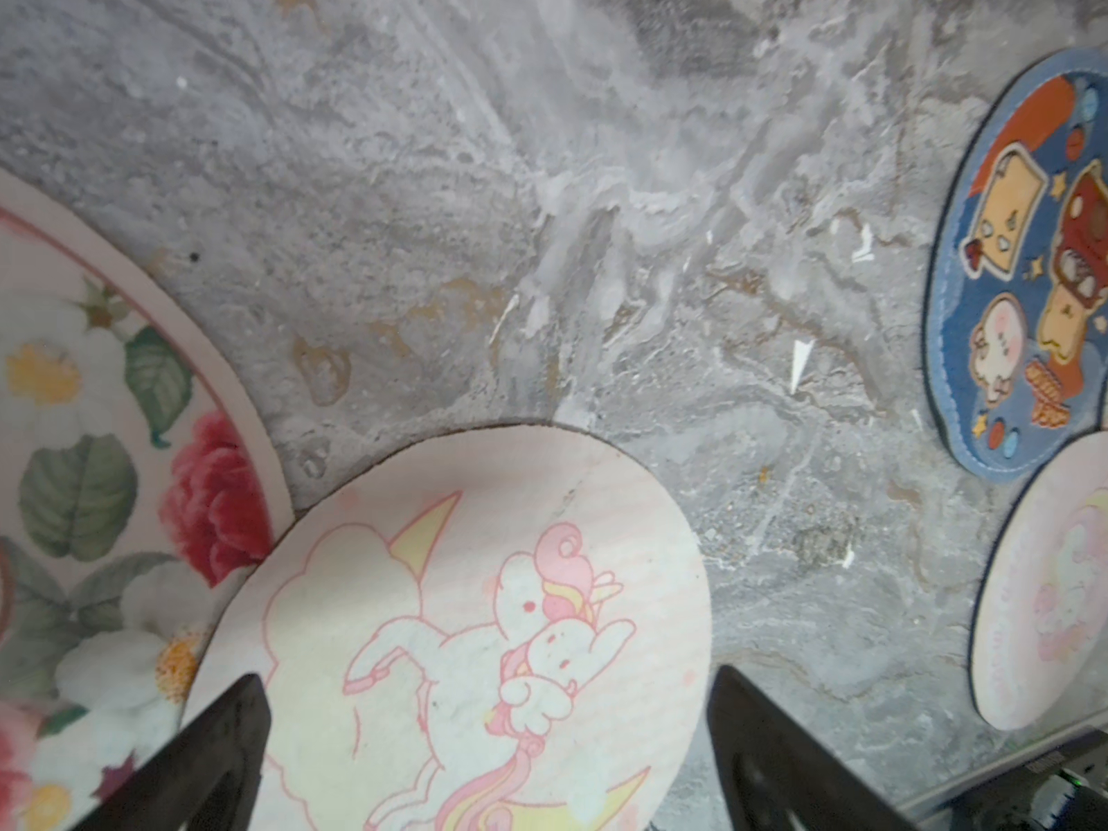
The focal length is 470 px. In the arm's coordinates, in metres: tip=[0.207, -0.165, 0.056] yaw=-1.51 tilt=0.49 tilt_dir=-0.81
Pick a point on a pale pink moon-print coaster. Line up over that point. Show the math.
Pale pink moon-print coaster: at (469, 627)
Spot straight below the gripper: (435, 584)
Gap right in the picture ≈ 0.010 m
Gap up in the picture ≈ -0.016 m
Picture right, in the arm's axes = (cos(yaw), sin(yaw)) = (cos(-1.51), sin(-1.51)) = (0.061, -0.998)
Picture up, in the arm's axes = (-sin(yaw), cos(yaw)) = (0.998, 0.061)
Move = gap right · picture right + gap up · picture up = 0.010 · (0.061, -0.998) + (-0.016) · (0.998, 0.061) = (-0.015, -0.011) m
Target = tip + move = (0.207, -0.165) + (-0.015, -0.011) = (0.192, -0.176) m
Distance to move = √((-0.015)² + (-0.011)²) = 0.019 m
Lined up before the move (within 0.02 m)? 0.019 < 0.02, so yes
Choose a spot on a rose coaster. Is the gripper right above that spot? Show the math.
Rose coaster: at (64, 506)
Spot straight below the gripper: (435, 584)
Gap right in the picture ≈ -0.080 m
Gap up in the picture ≈ 0.033 m
Picture right, in the arm's axes = (cos(yaw), sin(yaw)) = (cos(-1.51), sin(-1.51)) = (0.061, -0.998)
Picture up, in the arm's axes = (-sin(yaw), cos(yaw)) = (0.998, 0.061)
Move = gap right · picture right + gap up · picture up = -0.080 · (0.061, -0.998) + 0.033 · (0.998, 0.061) = (0.028, 0.082) m
Target = tip + move = (0.207, -0.165) + (0.028, 0.082) = (0.235, -0.083) m
Distance to move = √(0.028² + 0.082²) = 0.087 m
Lined up (within 0.02 m)? 0.087 ≥ 0.02, so no
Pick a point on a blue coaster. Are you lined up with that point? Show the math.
Blue coaster: at (1037, 261)
Spot straight below the gripper: (435, 584)
Gap right in the picture ≈ 0.288 m
Gap up in the picture ≈ 0.097 m
Picture right, in the arm's axes = (cos(yaw), sin(yaw)) = (cos(-1.51), sin(-1.51)) = (0.061, -0.998)
Picture up, in the arm's axes = (-sin(yaw), cos(yaw)) = (0.998, 0.061)
Move = gap right · picture right + gap up · picture up = 0.288 · (0.061, -0.998) + 0.097 · (0.998, 0.061) = (0.114, -0.282) m
Target = tip + move = (0.207, -0.165) + (0.114, -0.282) = (0.321, -0.447) m
Distance to move = √(0.114² + (-0.282)²) = 0.304 m
Lined up (within 0.02 m)? 0.304 ≥ 0.02, so no
